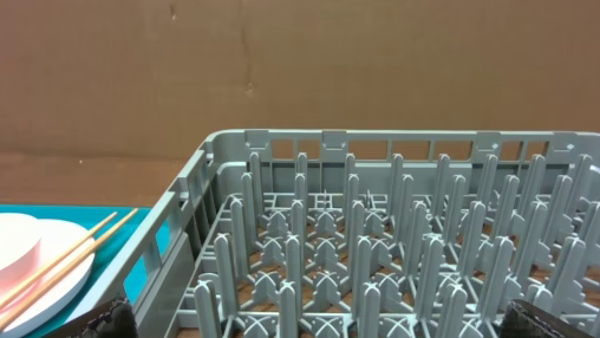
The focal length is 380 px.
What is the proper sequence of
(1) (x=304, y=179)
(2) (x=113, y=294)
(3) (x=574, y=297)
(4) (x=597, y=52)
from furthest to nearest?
1. (4) (x=597, y=52)
2. (1) (x=304, y=179)
3. (3) (x=574, y=297)
4. (2) (x=113, y=294)

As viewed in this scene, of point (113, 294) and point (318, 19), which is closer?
point (113, 294)

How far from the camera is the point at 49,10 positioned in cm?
57.9

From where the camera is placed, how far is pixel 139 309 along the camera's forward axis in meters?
0.26

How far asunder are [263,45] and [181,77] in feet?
0.46

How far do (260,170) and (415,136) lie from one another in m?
0.19

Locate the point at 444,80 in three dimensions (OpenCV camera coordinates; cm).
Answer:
(21.5, -13.0, 56.1)

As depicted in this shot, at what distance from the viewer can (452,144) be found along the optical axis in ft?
1.75

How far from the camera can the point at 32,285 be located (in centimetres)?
32.9

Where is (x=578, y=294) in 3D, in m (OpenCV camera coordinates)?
(0.236, 0.106, 0.309)

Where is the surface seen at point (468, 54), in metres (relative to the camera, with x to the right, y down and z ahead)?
(0.243, -0.164, 0.543)

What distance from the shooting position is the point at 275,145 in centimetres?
48.9

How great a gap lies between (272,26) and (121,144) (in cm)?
32.5

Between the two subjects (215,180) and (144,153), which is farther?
(144,153)

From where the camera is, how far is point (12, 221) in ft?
1.20

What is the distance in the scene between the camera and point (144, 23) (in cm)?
57.1

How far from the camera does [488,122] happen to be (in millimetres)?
579

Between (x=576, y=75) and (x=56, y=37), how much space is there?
2.540 ft

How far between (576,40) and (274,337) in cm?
56.0

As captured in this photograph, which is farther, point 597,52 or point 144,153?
point 144,153

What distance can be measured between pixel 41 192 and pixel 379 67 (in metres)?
0.52

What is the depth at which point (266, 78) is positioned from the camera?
1.922 ft

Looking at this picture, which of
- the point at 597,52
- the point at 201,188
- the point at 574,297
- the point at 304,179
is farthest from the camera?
the point at 597,52
